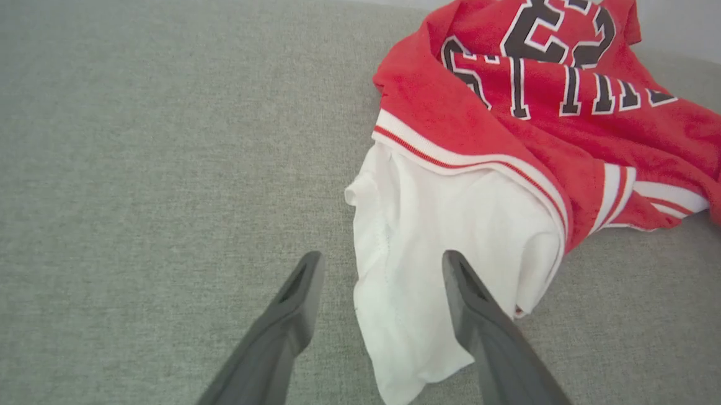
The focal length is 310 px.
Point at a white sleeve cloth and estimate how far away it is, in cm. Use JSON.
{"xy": [428, 212], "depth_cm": 14.5}
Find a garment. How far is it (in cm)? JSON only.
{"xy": [524, 98], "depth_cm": 20.4}
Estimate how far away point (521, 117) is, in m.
0.203
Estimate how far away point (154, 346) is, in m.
0.127
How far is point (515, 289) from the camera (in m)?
0.119
